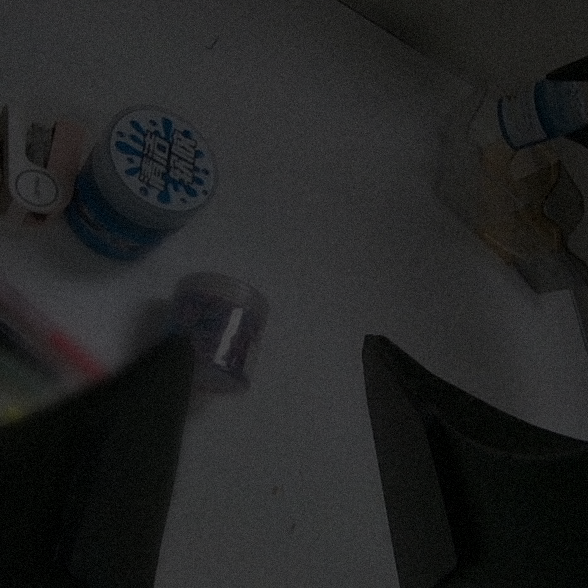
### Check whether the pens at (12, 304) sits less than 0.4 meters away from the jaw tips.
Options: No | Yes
Yes

